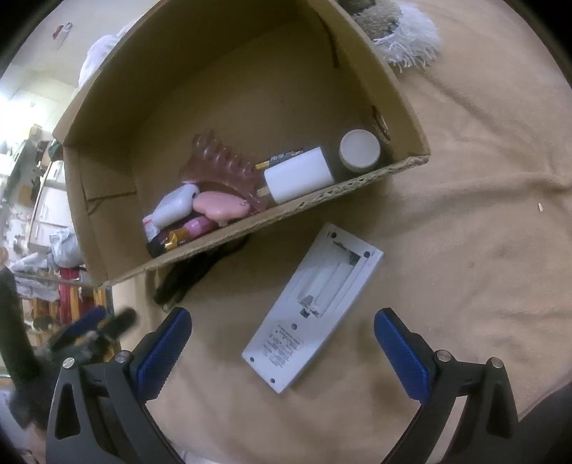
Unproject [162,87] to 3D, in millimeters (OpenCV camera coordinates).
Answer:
(-132, -173, 161)

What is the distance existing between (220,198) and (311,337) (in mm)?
130

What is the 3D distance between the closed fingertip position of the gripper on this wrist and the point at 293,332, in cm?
2.2

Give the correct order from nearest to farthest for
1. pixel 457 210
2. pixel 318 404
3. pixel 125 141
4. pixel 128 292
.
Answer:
1. pixel 457 210
2. pixel 318 404
3. pixel 125 141
4. pixel 128 292

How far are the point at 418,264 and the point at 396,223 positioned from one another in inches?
1.18

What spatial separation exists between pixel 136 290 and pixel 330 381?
27.6cm

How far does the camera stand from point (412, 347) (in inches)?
2.77

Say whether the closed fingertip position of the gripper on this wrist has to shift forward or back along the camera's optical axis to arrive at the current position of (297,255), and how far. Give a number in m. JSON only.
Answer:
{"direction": "forward", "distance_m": 0.030}

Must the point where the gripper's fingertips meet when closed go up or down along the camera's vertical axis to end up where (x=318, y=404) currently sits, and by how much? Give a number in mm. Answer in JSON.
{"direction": "down", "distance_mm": 80}

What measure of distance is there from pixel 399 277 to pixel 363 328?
1.57 inches

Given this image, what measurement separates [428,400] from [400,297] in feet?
0.274

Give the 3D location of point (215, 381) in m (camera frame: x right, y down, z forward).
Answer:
(-0.067, 0.129, 0.177)

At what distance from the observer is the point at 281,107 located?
6.17 inches

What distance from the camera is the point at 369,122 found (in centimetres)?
12.4

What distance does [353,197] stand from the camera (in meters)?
0.146

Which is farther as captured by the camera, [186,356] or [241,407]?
[186,356]

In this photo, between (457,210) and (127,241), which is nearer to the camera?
(457,210)

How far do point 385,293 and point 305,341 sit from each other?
2.35 inches

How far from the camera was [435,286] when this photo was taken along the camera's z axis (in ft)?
0.371

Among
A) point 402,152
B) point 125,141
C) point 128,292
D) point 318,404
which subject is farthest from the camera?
point 128,292

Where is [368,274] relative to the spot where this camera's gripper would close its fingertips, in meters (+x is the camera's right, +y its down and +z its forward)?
(0.048, -0.021, -0.006)

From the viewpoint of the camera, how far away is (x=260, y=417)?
150 mm

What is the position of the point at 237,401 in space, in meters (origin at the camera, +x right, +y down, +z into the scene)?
(-0.043, 0.141, 0.163)

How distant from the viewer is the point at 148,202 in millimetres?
235

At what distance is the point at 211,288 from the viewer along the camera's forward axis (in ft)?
0.631

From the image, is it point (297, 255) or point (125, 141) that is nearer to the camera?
point (297, 255)

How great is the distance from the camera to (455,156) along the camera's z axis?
0.114 meters
